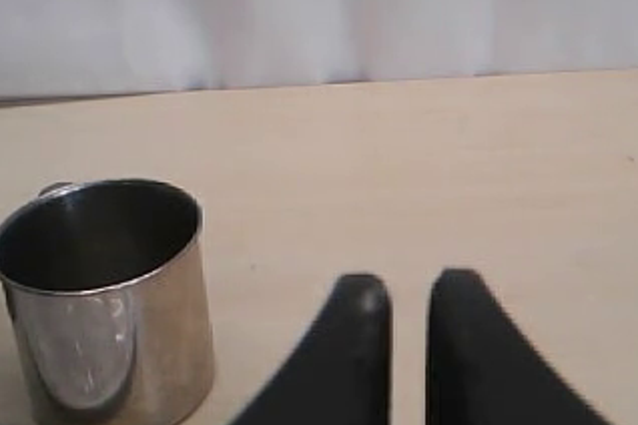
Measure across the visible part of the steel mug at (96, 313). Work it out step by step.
Physical size ≈ 7.5 cm
Endpoints: (12, 321), (206, 304)
Apparent size = √((206 - 12)² + (321 - 304)²) = 195 px
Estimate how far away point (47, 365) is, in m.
0.39
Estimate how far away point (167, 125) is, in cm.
67.3
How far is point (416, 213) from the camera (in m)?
0.56
